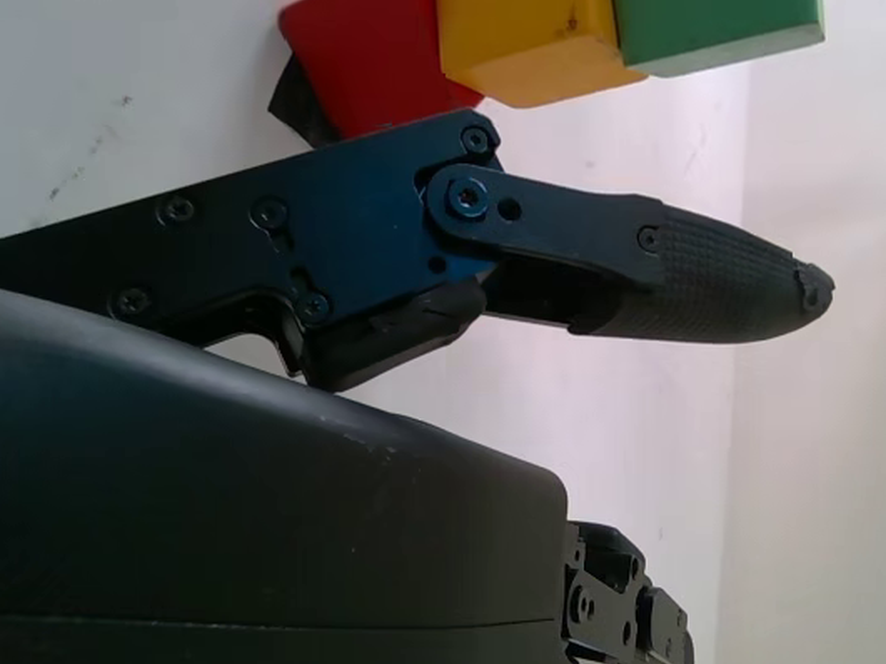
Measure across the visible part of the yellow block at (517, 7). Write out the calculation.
Actual size: about 4.6 cm
Edges: (439, 13), (611, 0)
Apparent size = sqrt((611 - 439)^2 + (13 - 0)^2) = 172 px
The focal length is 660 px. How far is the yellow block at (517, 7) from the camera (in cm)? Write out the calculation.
Depth = focal length * actual size / apparent size = 660 * 4.6 / 172 = 17.7 cm
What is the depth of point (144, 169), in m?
0.156
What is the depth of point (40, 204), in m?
0.137
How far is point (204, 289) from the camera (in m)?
0.077
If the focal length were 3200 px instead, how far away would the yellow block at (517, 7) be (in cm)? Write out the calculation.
Depth = focal length * actual size / apparent size = 3200 * 4.6 / 172 = 85.6 cm
